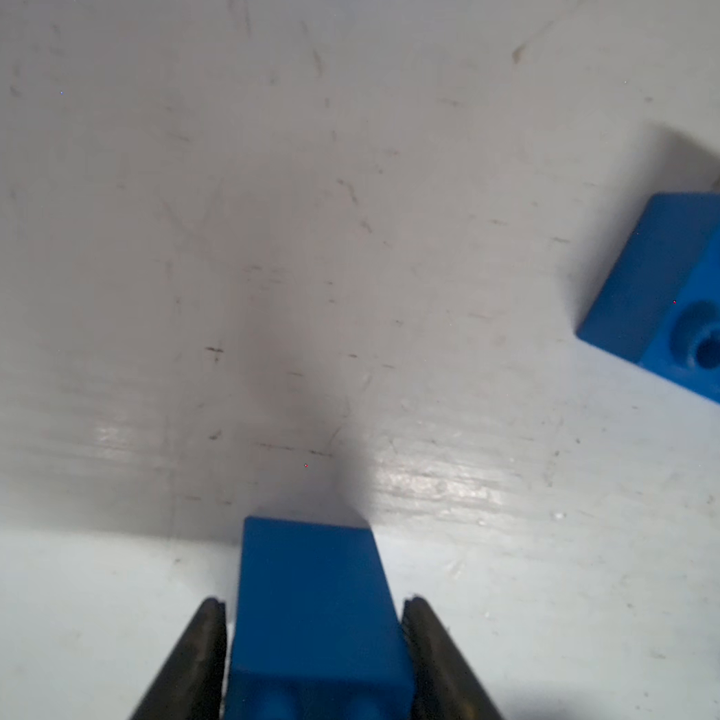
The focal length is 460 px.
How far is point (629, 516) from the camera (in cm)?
11.7
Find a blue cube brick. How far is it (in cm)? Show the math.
Pixel: (320, 679)
Opposite edges: (232, 647), (412, 665)
Size in pixels = √((412 - 232)² + (665 - 647)²) = 181 px
True size ≈ 3.0 cm
Depth = focal length · true size / size in pixels = 460 · 3.0 / 181 = 7.6 cm
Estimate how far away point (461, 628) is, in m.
0.125
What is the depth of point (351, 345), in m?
0.099
